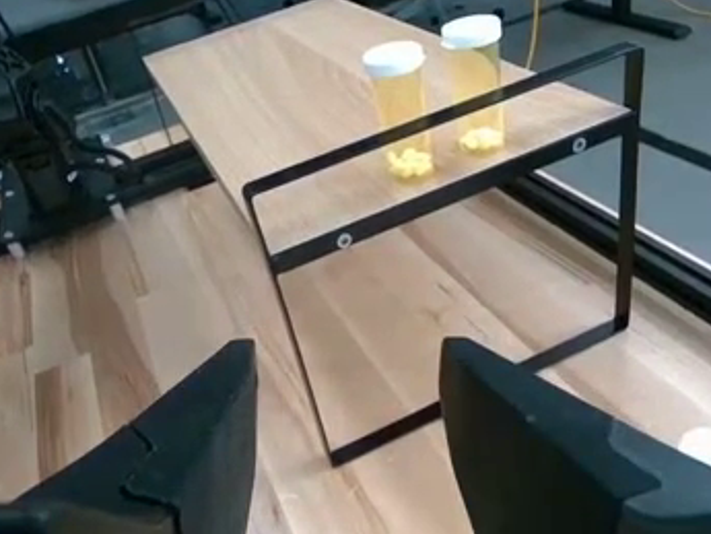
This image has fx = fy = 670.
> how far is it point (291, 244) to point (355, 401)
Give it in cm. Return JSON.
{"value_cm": 15.2}
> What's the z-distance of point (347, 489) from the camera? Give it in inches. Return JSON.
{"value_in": 14.2}
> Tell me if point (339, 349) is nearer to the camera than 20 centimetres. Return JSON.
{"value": false}
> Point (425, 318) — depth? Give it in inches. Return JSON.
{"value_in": 18.2}
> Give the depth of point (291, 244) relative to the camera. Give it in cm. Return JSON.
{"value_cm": 29.4}
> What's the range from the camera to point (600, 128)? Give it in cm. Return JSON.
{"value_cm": 33.4}
